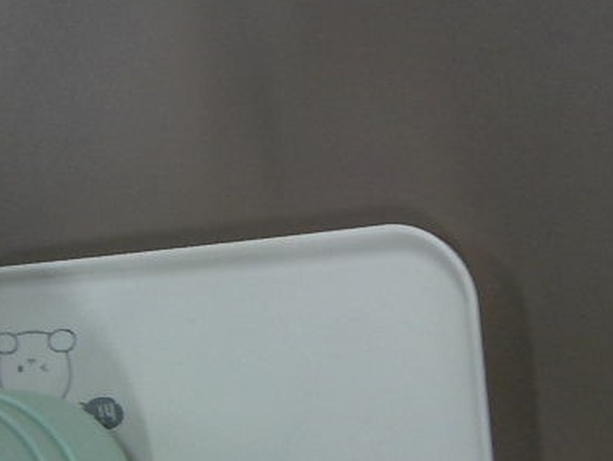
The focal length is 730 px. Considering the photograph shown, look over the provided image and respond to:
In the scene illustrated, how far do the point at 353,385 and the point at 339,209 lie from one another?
0.252ft

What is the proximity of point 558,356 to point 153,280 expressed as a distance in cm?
19.5

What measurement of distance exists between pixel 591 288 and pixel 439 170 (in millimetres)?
76

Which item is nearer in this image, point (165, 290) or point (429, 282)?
point (429, 282)

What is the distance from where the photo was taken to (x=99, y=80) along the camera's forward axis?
1.267 feet

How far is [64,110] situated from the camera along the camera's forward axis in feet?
1.305

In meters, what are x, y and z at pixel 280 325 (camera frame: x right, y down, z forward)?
(-0.012, 0.043, 0.337)

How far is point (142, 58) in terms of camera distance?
373mm

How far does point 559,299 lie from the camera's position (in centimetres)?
28.2

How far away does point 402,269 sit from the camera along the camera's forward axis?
30.9 centimetres

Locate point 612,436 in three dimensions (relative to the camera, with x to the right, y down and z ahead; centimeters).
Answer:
(11.5, 7.7, 27.4)

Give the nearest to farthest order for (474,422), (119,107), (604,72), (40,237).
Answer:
(604,72) → (474,422) → (119,107) → (40,237)

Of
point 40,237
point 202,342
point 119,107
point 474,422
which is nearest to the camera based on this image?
point 474,422

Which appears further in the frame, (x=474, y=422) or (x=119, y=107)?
(x=119, y=107)

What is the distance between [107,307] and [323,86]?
0.160 metres

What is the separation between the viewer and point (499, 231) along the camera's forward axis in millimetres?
292

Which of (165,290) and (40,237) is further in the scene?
(40,237)

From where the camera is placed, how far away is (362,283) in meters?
0.317

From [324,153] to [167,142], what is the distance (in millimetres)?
87

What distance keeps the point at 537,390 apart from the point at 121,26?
0.874ft

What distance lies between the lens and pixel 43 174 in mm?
405

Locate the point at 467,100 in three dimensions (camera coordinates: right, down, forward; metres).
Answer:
(0.066, -0.053, 0.296)

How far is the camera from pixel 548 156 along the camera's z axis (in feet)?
0.926
